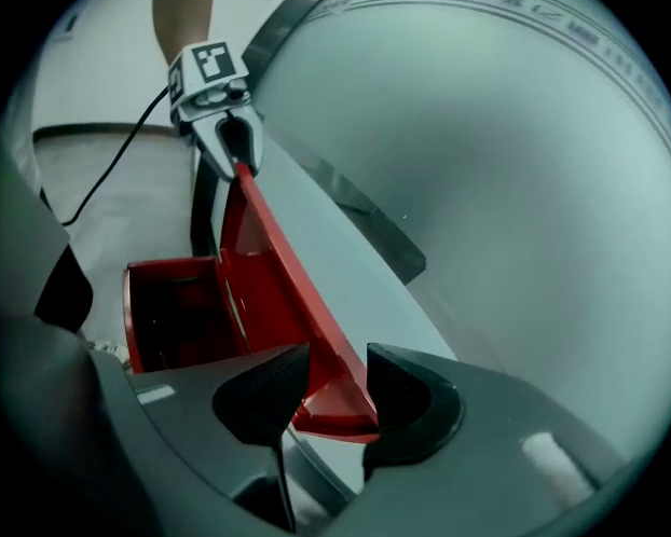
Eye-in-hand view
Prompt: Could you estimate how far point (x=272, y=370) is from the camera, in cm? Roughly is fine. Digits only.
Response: 7

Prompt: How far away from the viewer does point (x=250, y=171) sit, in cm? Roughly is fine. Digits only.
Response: 19

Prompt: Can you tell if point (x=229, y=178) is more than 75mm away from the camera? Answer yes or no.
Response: yes

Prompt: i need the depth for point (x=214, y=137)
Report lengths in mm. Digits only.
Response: 141

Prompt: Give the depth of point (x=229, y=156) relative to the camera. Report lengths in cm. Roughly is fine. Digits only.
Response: 16

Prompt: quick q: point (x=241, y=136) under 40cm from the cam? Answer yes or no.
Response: yes

